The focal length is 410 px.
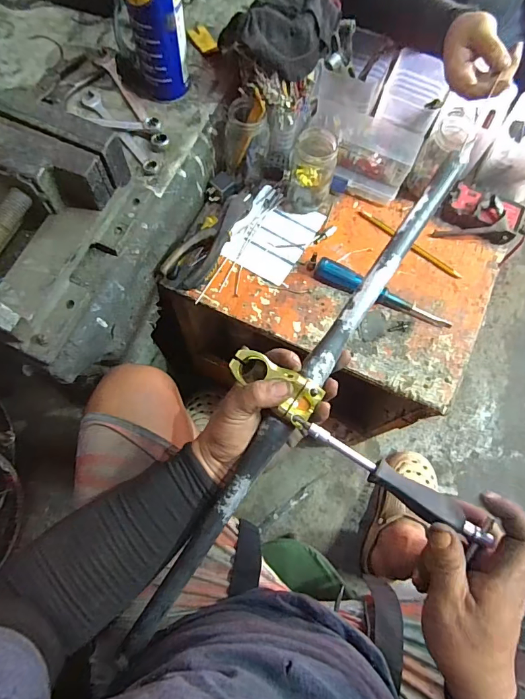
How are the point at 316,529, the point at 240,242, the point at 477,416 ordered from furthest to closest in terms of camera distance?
the point at 477,416, the point at 316,529, the point at 240,242

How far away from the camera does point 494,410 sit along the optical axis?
3.453 feet

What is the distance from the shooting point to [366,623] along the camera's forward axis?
0.469 metres

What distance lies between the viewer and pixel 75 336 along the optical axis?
1.577ft

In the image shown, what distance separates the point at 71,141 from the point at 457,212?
53.0cm

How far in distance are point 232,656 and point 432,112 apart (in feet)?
2.368

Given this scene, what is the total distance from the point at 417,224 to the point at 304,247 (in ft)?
0.725

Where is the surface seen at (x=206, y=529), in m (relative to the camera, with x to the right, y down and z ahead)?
(-0.055, 0.176, 0.392)

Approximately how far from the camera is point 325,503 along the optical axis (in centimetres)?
94.9

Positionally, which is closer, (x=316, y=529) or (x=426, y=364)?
(x=426, y=364)

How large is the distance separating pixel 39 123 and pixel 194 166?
0.640 ft

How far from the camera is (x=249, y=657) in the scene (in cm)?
34.9

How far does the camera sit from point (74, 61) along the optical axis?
23.93 inches

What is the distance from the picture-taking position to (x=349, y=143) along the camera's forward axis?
62.2cm

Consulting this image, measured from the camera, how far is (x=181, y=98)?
1.978 feet

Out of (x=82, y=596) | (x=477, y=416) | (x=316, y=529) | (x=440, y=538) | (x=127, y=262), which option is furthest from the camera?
(x=477, y=416)

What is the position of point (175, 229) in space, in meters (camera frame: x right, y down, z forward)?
(-0.124, -0.169, 0.583)

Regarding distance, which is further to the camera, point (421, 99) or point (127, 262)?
point (421, 99)

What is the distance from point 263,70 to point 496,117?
0.352 m

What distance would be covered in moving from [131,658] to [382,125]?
0.747 metres

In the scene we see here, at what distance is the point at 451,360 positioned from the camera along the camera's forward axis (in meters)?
0.575

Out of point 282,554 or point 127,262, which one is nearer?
point 127,262

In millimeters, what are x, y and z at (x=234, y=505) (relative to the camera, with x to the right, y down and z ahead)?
(-27, 152, 393)
